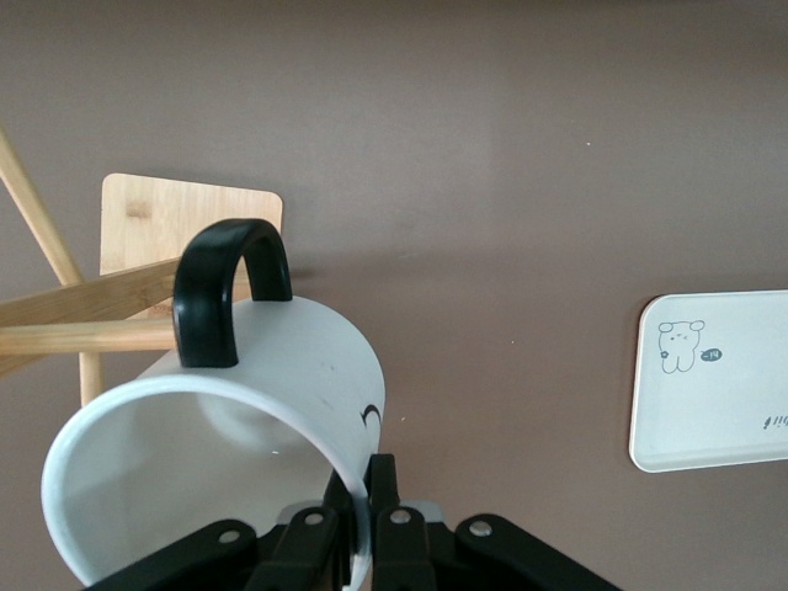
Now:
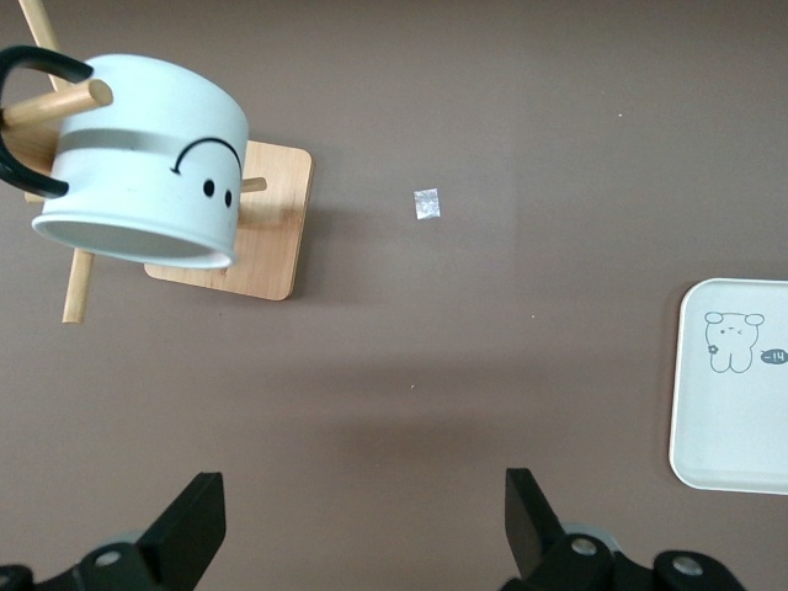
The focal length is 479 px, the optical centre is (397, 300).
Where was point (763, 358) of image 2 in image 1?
[703, 357]
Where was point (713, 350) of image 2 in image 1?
[664, 355]
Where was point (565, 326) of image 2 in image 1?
[541, 347]
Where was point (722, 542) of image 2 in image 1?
[667, 509]
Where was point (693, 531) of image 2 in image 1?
[646, 505]
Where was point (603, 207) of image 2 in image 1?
[574, 234]
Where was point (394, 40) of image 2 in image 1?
[362, 64]
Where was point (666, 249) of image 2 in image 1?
[628, 269]
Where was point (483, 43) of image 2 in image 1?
[455, 69]
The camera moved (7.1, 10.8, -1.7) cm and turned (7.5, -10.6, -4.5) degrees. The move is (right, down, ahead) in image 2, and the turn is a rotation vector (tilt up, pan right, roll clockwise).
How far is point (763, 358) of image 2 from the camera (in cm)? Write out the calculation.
In image 1: (703, 357)
Lens distortion: small
Without the rotation = (703, 357) rotated by (-7.5, 10.6, 4.5) degrees = (850, 469)
Disparity in y = 469 − 358 = 111 px
Pixels from centre = 469 − 300 = 169 px
Depth = (focal length × move down − pixels from centre × move ahead) ÷ disparity = (479 × 10.8 − 169 × (-1.7)) ÷ 111 = (5173.2 − (-287.3)) ÷ 111 = 5460.5 ÷ 111 = 49.2 cm
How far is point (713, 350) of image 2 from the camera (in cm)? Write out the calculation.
In image 1: (664, 355)
Lens distortion: small
Without the rotation = (664, 355) rotated by (-7.5, 10.6, 4.5) degrees = (797, 461)
Disparity in y = 461 − 350 = 111 px
Pixels from centre = 461 − 300 = 161 px
Depth = (focal length × move down − pixels from centre × move ahead) ÷ disparity = (479 × 10.8 − 161 × (-1.7)) ÷ 111 = (5173.2 − (-273.7)) ÷ 111 = 5446.9 ÷ 111 = 49.1 cm
